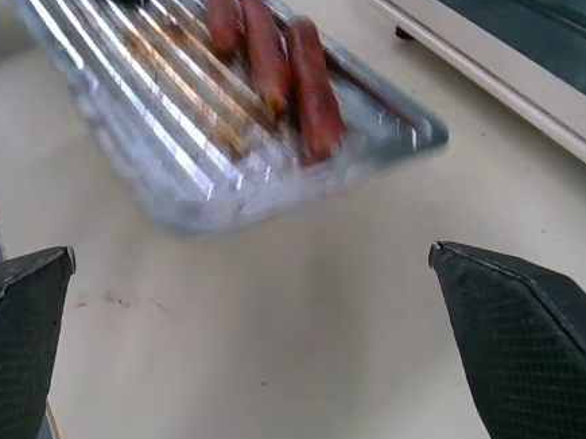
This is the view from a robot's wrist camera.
Need depth of the surface at (573, 379) from the camera. Measure in centimeters.
Answer: Approximately 6.8 cm.
Need depth of the surface at (497, 163) from the camera. Measure in centimeters.
Answer: Approximately 29.6 cm.
Need depth of the surface at (561, 426) from the camera. Measure in centimeters.
Answer: Approximately 7.0 cm.
Need depth of the surface at (264, 404) from the camera. Measure in centimeters.
Answer: Approximately 17.8 cm.
Need depth of the surface at (43, 387) from the camera. Measure in centimeters.
Answer: Approximately 8.0 cm.
